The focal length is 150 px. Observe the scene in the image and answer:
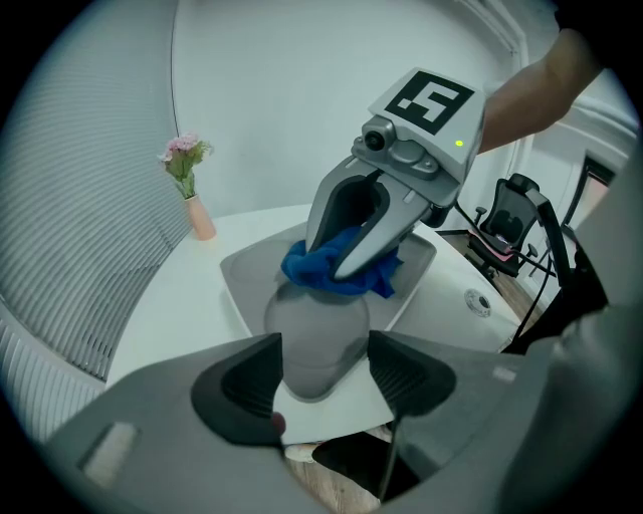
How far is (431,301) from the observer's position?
22.4 centimetres

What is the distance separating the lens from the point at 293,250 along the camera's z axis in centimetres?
14.5

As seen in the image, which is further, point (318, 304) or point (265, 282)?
point (265, 282)

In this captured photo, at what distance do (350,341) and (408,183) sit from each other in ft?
0.43

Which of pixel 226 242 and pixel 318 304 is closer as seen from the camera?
pixel 318 304

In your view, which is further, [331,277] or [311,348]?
[331,277]

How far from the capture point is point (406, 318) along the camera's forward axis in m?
0.20

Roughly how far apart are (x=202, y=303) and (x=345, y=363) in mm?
270

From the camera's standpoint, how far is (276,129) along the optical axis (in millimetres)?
785

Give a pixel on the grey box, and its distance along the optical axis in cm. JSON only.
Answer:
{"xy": [252, 284], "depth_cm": 15.0}

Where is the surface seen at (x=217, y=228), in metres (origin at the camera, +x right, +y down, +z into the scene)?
(-0.345, -0.096, 0.435)

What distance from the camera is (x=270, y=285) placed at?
0.15m

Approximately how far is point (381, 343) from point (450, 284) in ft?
0.93

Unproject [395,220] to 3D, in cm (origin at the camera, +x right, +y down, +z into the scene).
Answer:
(5.5, -2.8, 10.6)

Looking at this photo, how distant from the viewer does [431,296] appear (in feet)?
0.76

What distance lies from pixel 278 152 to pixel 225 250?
34.64 inches

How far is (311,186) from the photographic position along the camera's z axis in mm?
1080

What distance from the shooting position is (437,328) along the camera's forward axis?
0.615 feet

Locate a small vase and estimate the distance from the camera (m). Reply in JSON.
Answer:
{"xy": [202, 218], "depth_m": 0.351}
